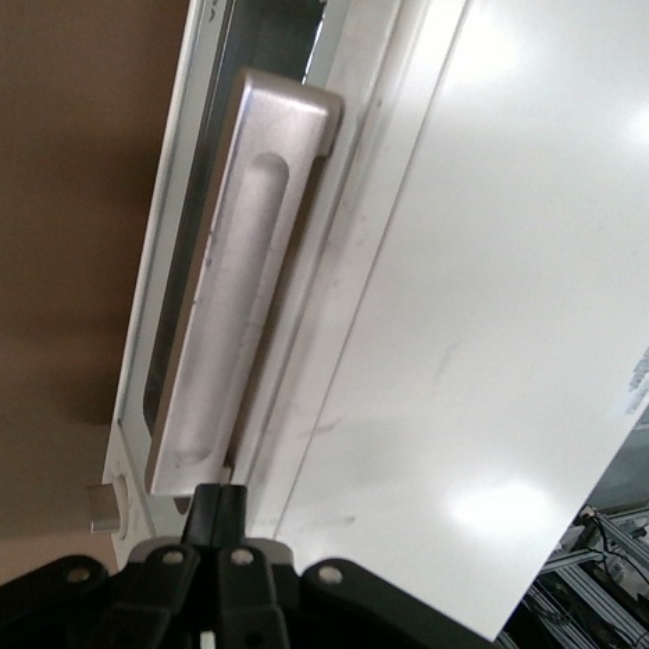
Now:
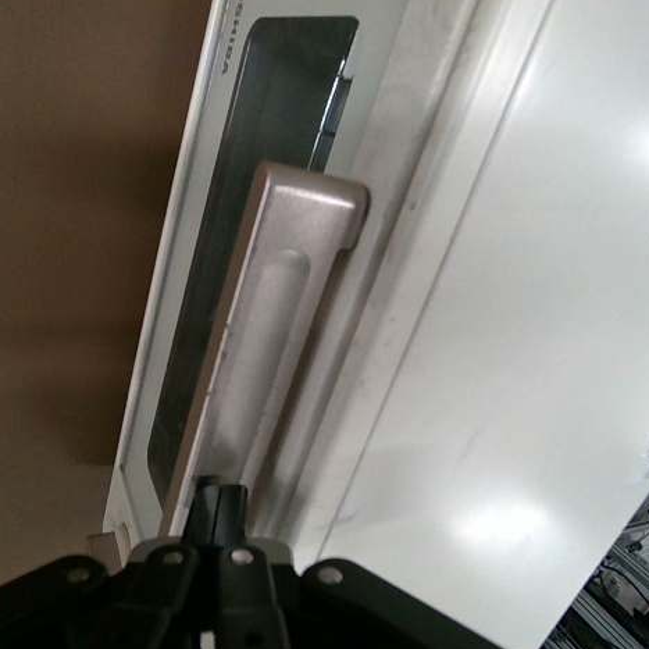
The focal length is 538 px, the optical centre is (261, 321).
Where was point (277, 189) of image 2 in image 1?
[255, 93]
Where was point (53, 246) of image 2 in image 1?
[50, 203]
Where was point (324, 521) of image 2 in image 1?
[308, 429]
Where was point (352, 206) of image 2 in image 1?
[326, 113]
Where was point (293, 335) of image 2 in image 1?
[274, 243]
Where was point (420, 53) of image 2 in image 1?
out of view
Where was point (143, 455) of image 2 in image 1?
[139, 403]
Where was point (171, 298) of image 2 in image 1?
[165, 248]
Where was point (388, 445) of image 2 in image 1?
[367, 353]
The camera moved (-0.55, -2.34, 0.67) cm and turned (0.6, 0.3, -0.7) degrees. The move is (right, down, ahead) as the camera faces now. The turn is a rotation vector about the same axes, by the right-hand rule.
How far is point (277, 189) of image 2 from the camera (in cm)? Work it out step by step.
In image 1: (255, 93)
Lens distortion: small
Corrected for the turn = (255, 93) rotated by (-0.6, -0.3, 0.7) degrees = (255, 100)
Disparity in y = 100 - 189 = -89 px
Pixels from centre = 100 - 321 = -221 px
Depth = (focal length · move down - pixels from centre · move ahead) / disparity = (538 · (-2.34) - (-221) · 0.67) / (-89) = (-1258.92 - (-148.07)) / (-89) = -1110.85 / (-89) = 12.5 cm
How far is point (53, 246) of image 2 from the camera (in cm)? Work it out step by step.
In image 1: (50, 203)
Lens distortion: small
Corrected for the turn = (50, 203) rotated by (-0.6, -0.3, 0.7) degrees = (49, 206)
Disparity in y = 206 - 246 = -40 px
Pixels from centre = 206 - 321 = -115 px
Depth = (focal length · move down - pixels from centre · move ahead) / disparity = (538 · (-2.34) - (-115) · 0.67) / (-40) = (-1258.92 - (-77.05)) / (-40) = -1181.87 / (-40) = 29.5 cm
